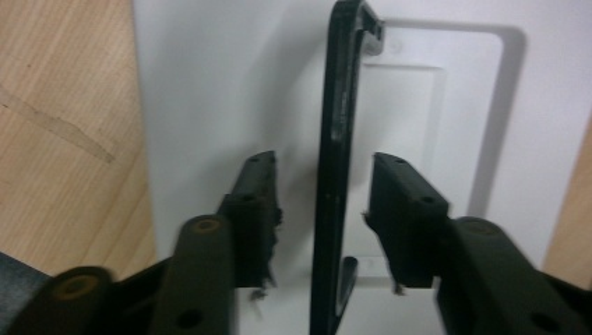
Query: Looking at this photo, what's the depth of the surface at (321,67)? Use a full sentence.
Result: The surface at (321,67) sits 11.8cm from the camera.
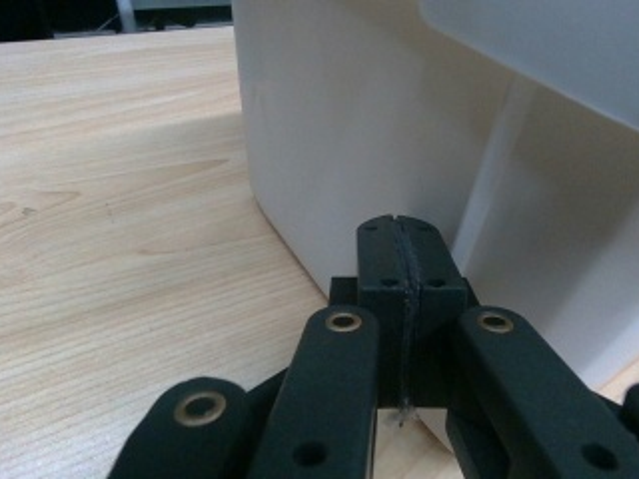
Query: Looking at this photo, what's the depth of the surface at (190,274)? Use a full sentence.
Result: The surface at (190,274) sits 18.0cm from the camera.
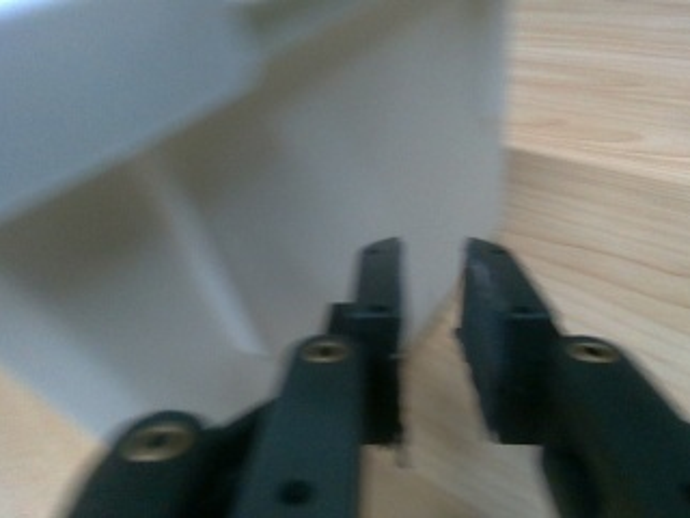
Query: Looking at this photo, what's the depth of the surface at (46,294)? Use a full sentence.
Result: The surface at (46,294) sits 6.5cm from the camera.
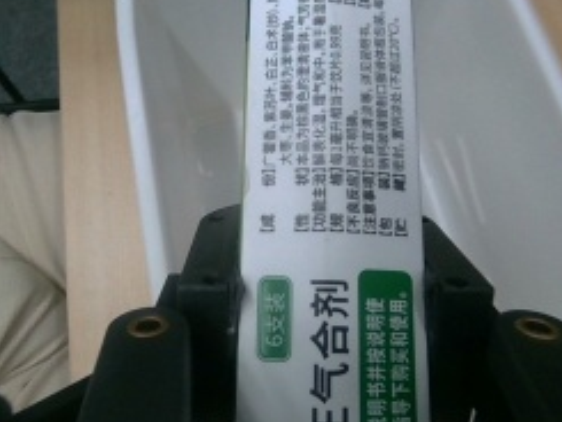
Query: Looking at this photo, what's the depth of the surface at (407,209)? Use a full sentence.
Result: The surface at (407,209) sits 8.3cm from the camera.
